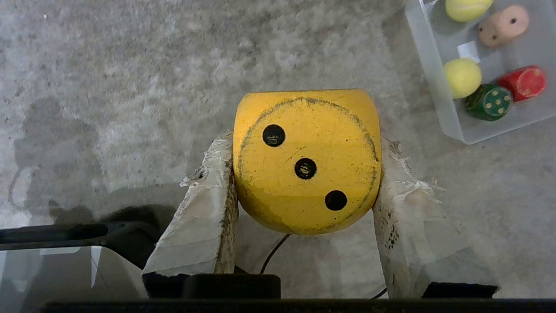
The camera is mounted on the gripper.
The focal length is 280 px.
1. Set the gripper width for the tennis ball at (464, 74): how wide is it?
~5.1 cm.
